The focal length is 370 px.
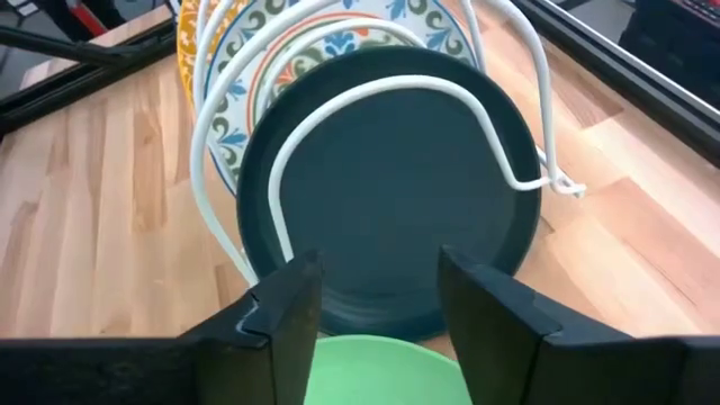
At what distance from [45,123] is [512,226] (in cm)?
68.9

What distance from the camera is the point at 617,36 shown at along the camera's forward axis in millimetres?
1420

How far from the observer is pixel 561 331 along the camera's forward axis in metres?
0.060

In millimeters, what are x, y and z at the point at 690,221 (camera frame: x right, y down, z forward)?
(231, 15, 253)

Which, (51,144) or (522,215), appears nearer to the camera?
(522,215)

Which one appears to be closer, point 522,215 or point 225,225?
point 522,215

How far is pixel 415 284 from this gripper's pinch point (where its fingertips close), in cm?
14.5

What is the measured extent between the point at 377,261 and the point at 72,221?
1.304 ft

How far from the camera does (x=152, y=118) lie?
0.496 metres

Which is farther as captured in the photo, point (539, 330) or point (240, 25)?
point (240, 25)

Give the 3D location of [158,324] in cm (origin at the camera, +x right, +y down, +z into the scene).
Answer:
(-17.9, 11.1, 32.4)

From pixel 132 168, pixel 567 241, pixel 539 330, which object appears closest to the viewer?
pixel 539 330

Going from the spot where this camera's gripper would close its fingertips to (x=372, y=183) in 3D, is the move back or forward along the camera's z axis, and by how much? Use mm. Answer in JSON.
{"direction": "forward", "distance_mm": 113}

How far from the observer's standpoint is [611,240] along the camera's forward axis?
0.260 metres

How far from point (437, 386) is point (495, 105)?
7.03 inches

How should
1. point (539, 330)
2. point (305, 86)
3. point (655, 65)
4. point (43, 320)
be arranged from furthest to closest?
point (655, 65), point (43, 320), point (305, 86), point (539, 330)

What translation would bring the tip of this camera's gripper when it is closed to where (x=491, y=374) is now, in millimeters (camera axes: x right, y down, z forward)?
(17, 18, -34)

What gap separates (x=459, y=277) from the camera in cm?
8.8

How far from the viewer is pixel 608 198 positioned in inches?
10.89

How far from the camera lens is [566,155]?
0.305 metres

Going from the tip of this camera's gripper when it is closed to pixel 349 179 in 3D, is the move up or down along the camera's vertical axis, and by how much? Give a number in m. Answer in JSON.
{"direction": "up", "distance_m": 0.031}

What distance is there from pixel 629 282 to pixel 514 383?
235 mm

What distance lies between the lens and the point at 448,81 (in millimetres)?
193

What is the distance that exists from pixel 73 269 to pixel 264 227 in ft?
1.004

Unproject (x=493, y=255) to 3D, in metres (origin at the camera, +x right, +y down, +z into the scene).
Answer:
(0.089, 0.037, 0.242)

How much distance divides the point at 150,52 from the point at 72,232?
1.011 feet

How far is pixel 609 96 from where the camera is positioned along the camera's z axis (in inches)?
12.75
